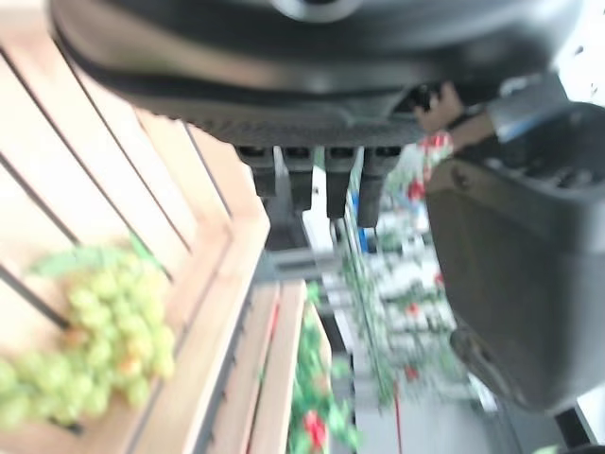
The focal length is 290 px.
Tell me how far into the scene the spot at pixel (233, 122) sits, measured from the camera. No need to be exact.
The picture puts the spot at pixel (233, 122) at a depth of 0.06 m.
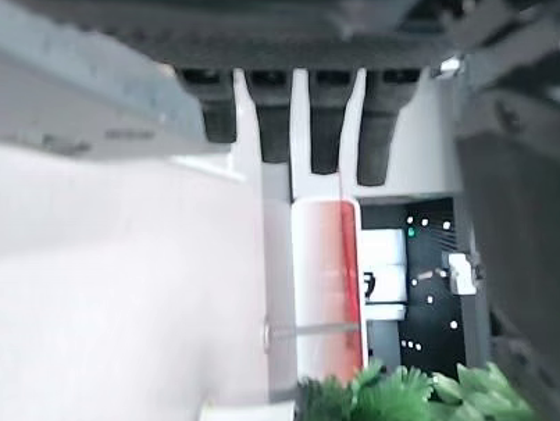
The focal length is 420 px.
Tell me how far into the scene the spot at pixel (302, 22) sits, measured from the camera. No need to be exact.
The picture puts the spot at pixel (302, 22) at a depth of 0.06 m.
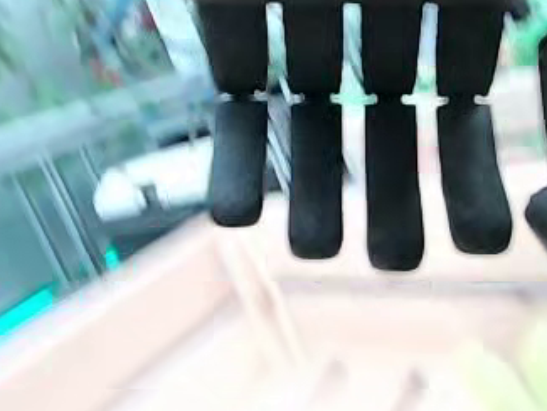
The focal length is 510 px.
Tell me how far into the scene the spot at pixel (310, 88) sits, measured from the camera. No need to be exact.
The picture puts the spot at pixel (310, 88) at a depth of 0.12 m.
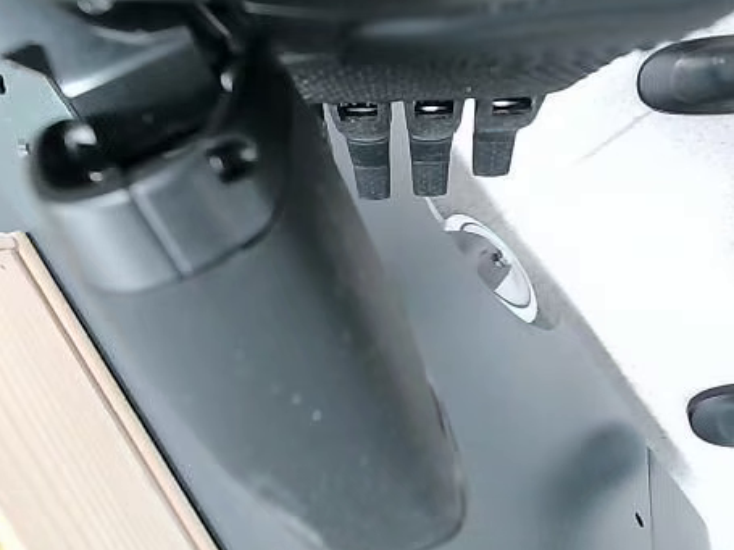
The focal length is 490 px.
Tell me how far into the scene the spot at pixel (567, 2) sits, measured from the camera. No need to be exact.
The picture puts the spot at pixel (567, 2) at a depth of 0.06 m.
